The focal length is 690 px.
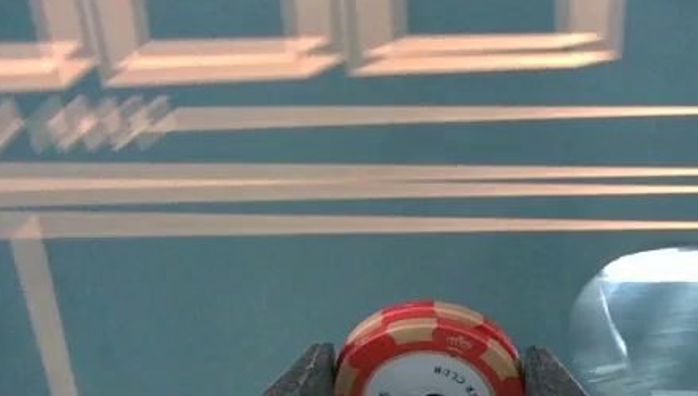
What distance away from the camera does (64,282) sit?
29.6 centimetres

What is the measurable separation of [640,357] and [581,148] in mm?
83

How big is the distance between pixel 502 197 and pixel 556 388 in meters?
0.14

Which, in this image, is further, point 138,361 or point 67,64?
point 138,361

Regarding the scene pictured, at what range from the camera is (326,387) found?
0.381 ft

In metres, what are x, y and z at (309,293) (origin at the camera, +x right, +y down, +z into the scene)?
(-0.015, 0.037, 0.270)

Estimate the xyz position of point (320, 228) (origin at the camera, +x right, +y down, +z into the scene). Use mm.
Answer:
(-10, 12, 262)

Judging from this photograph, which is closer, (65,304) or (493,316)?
(493,316)

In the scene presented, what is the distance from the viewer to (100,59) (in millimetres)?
267

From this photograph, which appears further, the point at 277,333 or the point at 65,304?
the point at 65,304

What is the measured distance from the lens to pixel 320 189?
0.26 meters

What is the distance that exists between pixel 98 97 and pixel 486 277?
0.512ft

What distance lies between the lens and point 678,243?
22.8 cm

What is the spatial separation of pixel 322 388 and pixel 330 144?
145 millimetres

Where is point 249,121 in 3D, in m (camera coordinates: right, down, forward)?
(-0.034, -0.027, 0.259)

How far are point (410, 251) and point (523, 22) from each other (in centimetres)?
8.9

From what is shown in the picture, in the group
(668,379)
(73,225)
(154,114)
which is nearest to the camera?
(668,379)

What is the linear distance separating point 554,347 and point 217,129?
14.9 centimetres

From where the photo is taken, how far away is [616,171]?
228 millimetres

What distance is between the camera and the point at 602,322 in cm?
24.2

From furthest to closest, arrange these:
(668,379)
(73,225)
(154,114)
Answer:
1. (73,225)
2. (154,114)
3. (668,379)

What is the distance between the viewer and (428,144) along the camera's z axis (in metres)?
0.24

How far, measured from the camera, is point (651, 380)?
24.1cm
